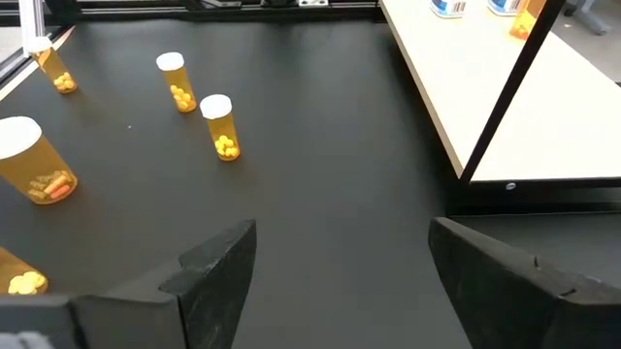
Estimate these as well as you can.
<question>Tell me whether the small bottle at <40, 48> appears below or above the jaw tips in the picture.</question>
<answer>above</answer>
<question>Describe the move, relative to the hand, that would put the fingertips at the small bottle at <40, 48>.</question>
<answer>323 millimetres to the left / 66 millimetres up / 289 millimetres forward</answer>
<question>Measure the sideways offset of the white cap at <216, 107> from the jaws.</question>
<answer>94 millimetres to the left</answer>
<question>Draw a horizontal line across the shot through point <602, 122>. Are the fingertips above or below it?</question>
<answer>below</answer>
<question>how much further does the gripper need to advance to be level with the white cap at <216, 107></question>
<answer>183 millimetres</answer>
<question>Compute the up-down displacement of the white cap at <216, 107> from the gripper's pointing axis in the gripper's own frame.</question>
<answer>15 millimetres up</answer>
